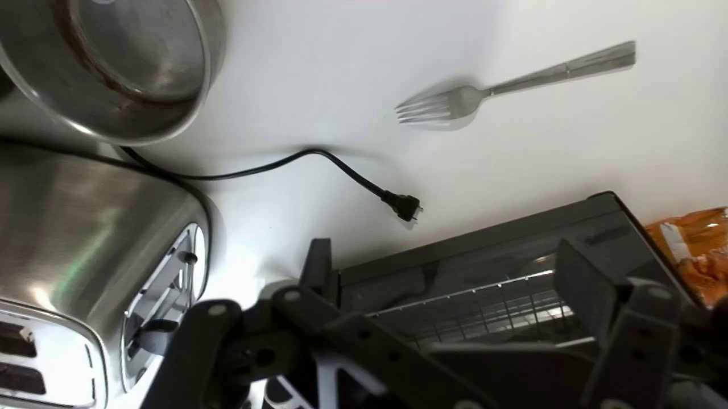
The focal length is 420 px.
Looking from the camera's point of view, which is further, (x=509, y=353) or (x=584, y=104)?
(x=584, y=104)

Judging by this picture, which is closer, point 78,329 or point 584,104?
point 78,329

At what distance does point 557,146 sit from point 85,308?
1.405ft

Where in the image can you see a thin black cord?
(313,151)

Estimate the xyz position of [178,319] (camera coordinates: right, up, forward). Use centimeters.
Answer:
(-19.2, -11.6, 42.9)

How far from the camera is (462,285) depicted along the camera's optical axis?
445 mm

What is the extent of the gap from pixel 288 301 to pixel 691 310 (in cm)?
11.1

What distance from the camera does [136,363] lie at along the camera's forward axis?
1.172 feet

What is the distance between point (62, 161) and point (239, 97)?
17.6 cm

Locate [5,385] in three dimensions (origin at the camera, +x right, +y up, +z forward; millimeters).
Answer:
(-287, -143, 334)

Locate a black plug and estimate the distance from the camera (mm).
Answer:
(404,206), 442 mm

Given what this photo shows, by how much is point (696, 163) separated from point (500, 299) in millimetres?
238

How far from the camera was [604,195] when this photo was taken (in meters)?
0.44

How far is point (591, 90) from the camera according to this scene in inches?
14.98

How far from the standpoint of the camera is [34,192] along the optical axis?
1.169 feet

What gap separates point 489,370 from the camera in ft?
0.29

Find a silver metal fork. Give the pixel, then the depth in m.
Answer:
(500, 90), 0.382 m

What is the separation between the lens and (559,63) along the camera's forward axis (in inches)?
14.49

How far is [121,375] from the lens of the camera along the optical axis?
1.104 feet

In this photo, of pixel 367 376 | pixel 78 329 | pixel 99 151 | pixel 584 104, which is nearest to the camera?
pixel 367 376
